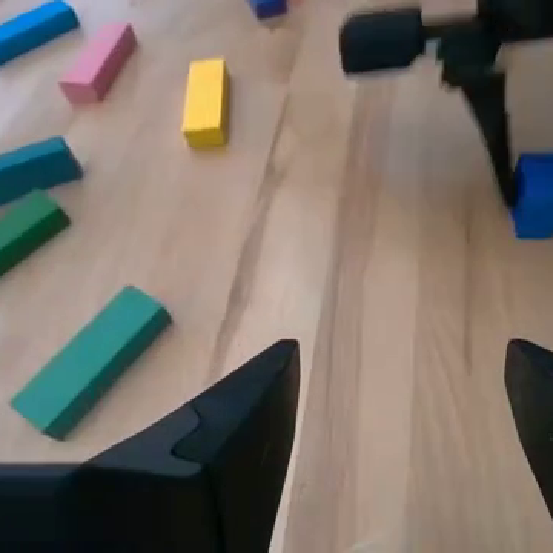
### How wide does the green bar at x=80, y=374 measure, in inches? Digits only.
1.1

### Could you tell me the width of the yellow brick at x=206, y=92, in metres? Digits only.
0.028

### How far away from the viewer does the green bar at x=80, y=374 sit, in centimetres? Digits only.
21.8

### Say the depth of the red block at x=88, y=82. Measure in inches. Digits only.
13.3

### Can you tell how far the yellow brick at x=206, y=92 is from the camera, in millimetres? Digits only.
325

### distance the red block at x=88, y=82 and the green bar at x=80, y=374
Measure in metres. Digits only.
0.221

